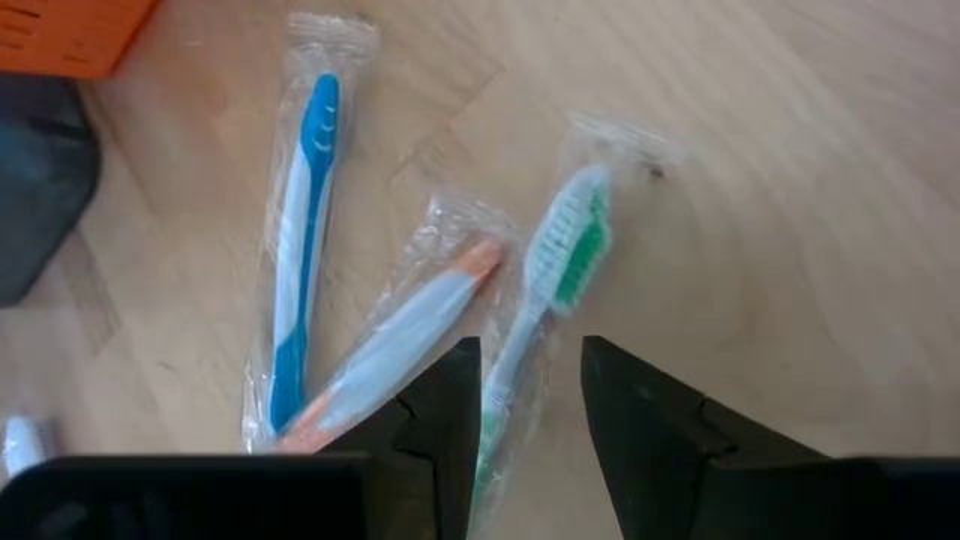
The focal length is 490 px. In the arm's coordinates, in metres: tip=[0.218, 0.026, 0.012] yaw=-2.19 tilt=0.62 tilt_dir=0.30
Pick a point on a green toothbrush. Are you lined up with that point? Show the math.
Green toothbrush: at (570, 246)
Spot straight below the gripper: (548, 346)
Offset right in the picture ≈ 0.008 m
Offset up in the picture ≈ 0.024 m
Picture right, in the arm's axes = (cos(yaw), sin(yaw)) = (cos(-2.19), sin(-2.19)) = (-0.580, -0.814)
Picture up, in the arm's axes = (-sin(yaw), cos(yaw)) = (0.814, -0.580)
Move = offset right × picture right + offset up × picture up = 0.008 × (-0.580, -0.814) + 0.024 × (0.814, -0.580) = (0.015, -0.020) m
Target = tip + move = (0.218, 0.026) + (0.015, -0.020) = (0.233, 0.006) m
Distance to move = √(0.015² + (-0.020)²) = 0.025 m
Lined up (within 0.02 m)? 0.025 ≥ 0.02, so no
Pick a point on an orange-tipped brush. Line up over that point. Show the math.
Orange-tipped brush: at (393, 338)
Spot straight below the gripper: (548, 346)
Offset right in the picture ≈ -0.045 m
Offset up in the picture ≈ -0.001 m
Picture right, in the arm's axes = (cos(yaw), sin(yaw)) = (cos(-2.19), sin(-2.19)) = (-0.580, -0.814)
Picture up, in the arm's axes = (-sin(yaw), cos(yaw)) = (0.814, -0.580)
Move = offset right × picture right + offset up × picture up = -0.045 × (-0.580, -0.814) + (-0.001) × (0.814, -0.580) = (0.025, 0.037) m
Target = tip + move = (0.218, 0.026) + (0.025, 0.037) = (0.243, 0.063) m
Distance to move = √(0.025² + 0.037²) = 0.045 m
Lined up already (within 0.02 m)? 0.045 ≥ 0.02, so no
